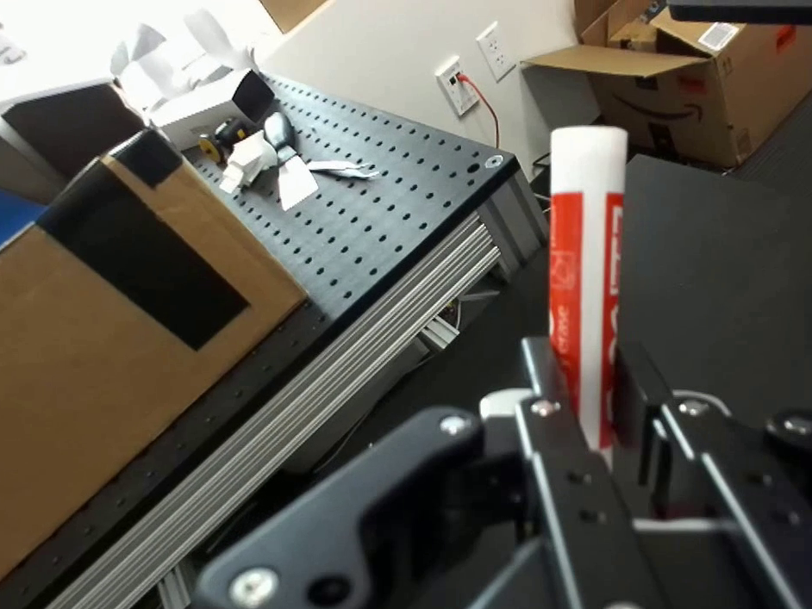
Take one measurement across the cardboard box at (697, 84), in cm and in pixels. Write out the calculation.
True size ≈ 59.7 cm
Edges: (529, 59), (799, 100)
Size in the image = sqrt((799 - 529)^2 + (100 - 59)^2) = 273 px
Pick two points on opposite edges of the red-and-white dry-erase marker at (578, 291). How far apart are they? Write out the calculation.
True size ≈ 1.7 cm
Edges: (549, 291), (618, 292)
Size in the image = sqrt((618 - 549)^2 + (292 - 291)^2) = 69 px
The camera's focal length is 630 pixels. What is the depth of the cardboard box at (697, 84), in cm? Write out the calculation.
Depth = focal length * true size / size in the image = 630 * 59.7 / 273 = 137.8 cm
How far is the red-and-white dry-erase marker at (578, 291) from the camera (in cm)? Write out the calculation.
Depth = focal length * true size / size in the image = 630 * 1.7 / 69 = 15.5 cm
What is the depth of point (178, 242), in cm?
39.1
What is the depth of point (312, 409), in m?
0.461
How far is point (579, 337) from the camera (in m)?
0.155
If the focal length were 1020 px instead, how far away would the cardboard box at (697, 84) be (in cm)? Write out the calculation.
Depth = focal length * true size / size in the image = 1020 * 59.7 / 273 = 223.1 cm
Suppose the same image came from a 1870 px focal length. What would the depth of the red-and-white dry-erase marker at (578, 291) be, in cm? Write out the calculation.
Depth = focal length * true size / size in the image = 1870 * 1.7 / 69 = 46.1 cm
